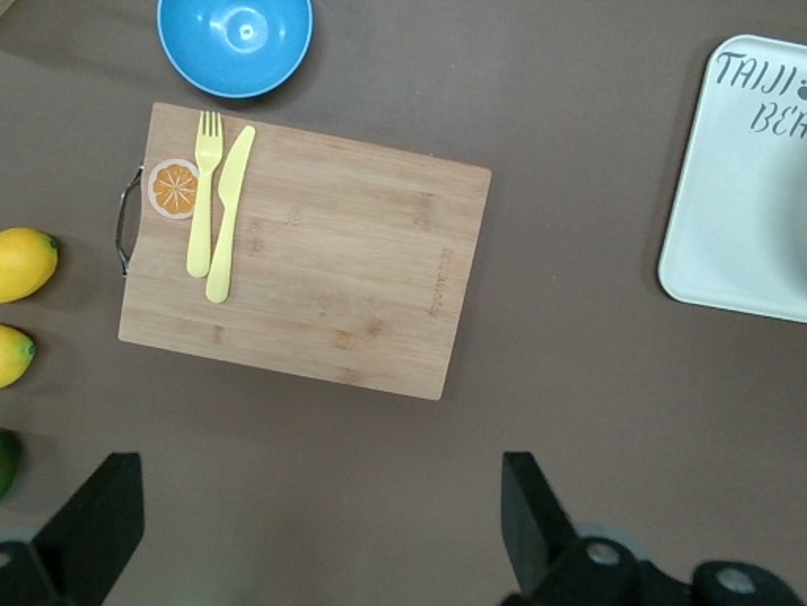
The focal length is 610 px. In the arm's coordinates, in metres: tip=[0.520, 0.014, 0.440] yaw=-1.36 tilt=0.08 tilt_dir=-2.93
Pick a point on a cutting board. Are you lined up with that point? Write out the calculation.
Cutting board: pixel (354, 235)
Going straight down, the gripper lands at: (351, 225)
Error right in the image ≈ 0.003 m
Error up in the image ≈ -0.010 m
Image right, in the arm's axes = (cos(yaw), sin(yaw)) = (cos(-1.36), sin(-1.36)) = (0.209, -0.978)
Image up, in the arm's axes = (-sin(yaw), cos(yaw)) = (0.978, 0.209)
Move = error right × image right + error up × image up = 0.003 × (0.209, -0.978) + (-0.010) × (0.978, 0.209) = (-0.009, -0.005) m
New position = tip + move = (0.520, 0.014) + (-0.009, -0.005) = (0.511, 0.009) m
Distance to move = √((-0.009)² + (-0.005)²) = 0.010 m
Lined up (within 0.02 m)? 0.010 < 0.02, so yes
